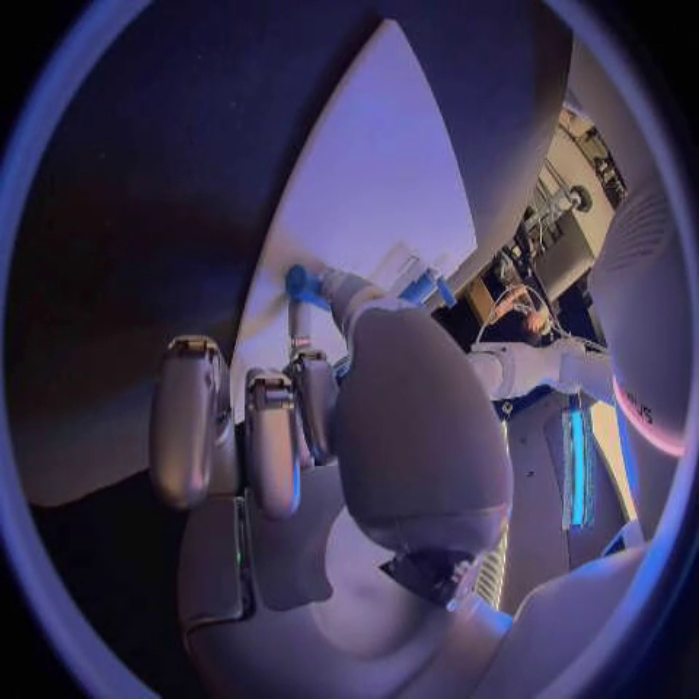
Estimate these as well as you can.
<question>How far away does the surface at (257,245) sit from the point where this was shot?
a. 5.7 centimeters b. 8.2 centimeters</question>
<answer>b.</answer>
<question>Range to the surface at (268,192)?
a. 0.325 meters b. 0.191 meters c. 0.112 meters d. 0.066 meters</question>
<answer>d.</answer>
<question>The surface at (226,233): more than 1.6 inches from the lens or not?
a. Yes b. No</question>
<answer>a.</answer>
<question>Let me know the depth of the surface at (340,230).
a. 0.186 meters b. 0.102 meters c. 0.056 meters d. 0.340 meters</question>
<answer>b.</answer>
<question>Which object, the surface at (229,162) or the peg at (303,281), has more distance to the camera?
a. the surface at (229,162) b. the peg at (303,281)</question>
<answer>b.</answer>
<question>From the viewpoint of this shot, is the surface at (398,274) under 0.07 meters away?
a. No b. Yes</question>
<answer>a.</answer>
